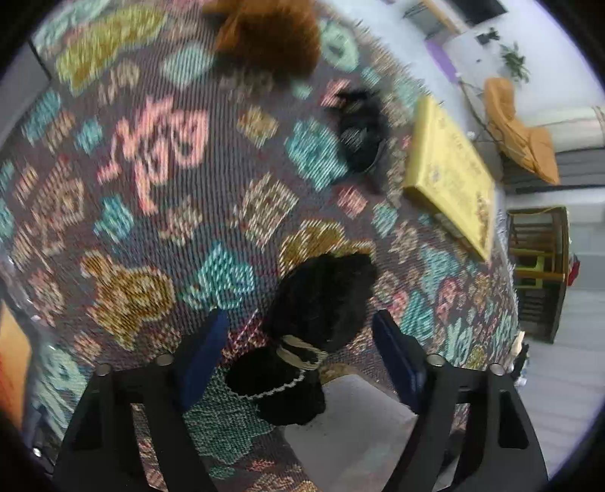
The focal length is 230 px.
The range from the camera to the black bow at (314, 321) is 0.11 metres.
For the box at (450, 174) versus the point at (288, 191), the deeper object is the box at (450, 174).
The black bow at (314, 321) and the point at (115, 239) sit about 0.11 metres from each other.
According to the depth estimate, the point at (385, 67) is 0.17 metres from the camera.
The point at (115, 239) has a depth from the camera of 0.09 metres.
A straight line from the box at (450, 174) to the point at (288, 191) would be 0.16 metres long.
